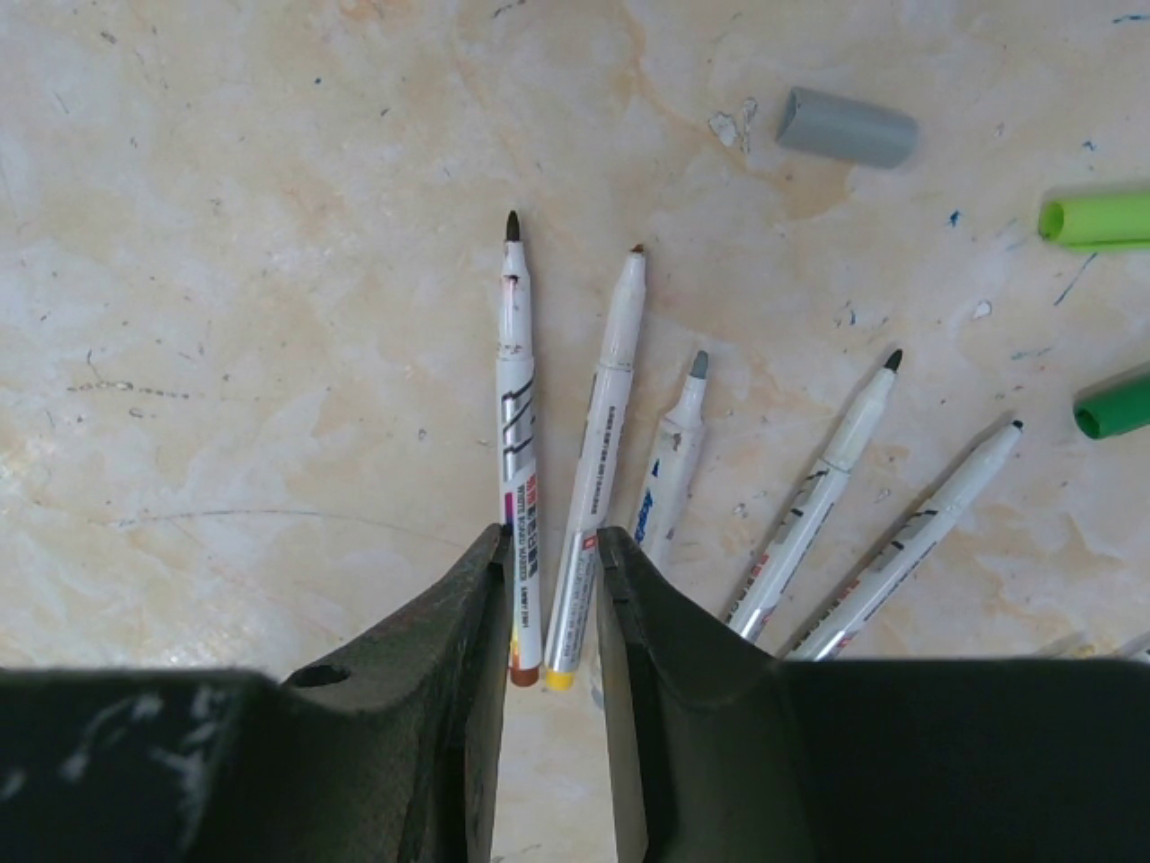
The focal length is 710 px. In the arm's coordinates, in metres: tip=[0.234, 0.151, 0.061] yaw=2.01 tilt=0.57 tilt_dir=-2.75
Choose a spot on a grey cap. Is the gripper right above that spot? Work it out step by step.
Grey cap: pixel (823, 124)
Going straight down, the gripper lands at: (553, 456)
Gap right in the image ≈ 0.061 m
Gap up in the image ≈ 0.085 m
Image right, in the arm's axes = (cos(yaw), sin(yaw)) = (cos(2.01), sin(2.01)) = (-0.425, 0.905)
Image up, in the arm's axes = (-sin(yaw), cos(yaw)) = (-0.905, -0.425)
Move = gap right × image right + gap up × image up = 0.061 × (-0.425, 0.905) + 0.085 × (-0.905, -0.425) = (-0.103, 0.019) m
New position = tip + move = (0.234, 0.151) + (-0.103, 0.019) = (0.131, 0.170) m
Length of the move = √((-0.103)² + 0.019²) = 0.105 m
Lined up (within 0.02 m)? 0.105 ≥ 0.02, so no
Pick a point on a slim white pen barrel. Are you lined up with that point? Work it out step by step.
Slim white pen barrel: pixel (620, 337)
Going straight down, the gripper lands at: (553, 456)
Gap right in the image ≈ 0.016 m
Gap up in the image ≈ 0.034 m
Image right, in the arm's axes = (cos(yaw), sin(yaw)) = (cos(2.01), sin(2.01)) = (-0.425, 0.905)
Image up, in the arm's axes = (-sin(yaw), cos(yaw)) = (-0.905, -0.425)
Move = gap right × image right + gap up × image up = 0.016 × (-0.425, 0.905) + 0.034 × (-0.905, -0.425) = (-0.038, 0.000) m
New position = tip + move = (0.234, 0.151) + (-0.038, 0.000) = (0.196, 0.151) m
Length of the move = √((-0.038)² + 0.000²) = 0.038 m
Lined up (within 0.02 m)? 0.038 ≥ 0.02, so no
